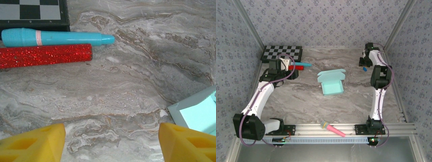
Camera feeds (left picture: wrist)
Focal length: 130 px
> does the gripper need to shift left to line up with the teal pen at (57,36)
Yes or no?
Yes.
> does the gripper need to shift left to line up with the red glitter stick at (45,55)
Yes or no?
Yes.
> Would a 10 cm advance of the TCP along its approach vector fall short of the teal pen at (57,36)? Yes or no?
Yes.
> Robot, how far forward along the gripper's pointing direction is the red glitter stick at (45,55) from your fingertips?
0.192 m.
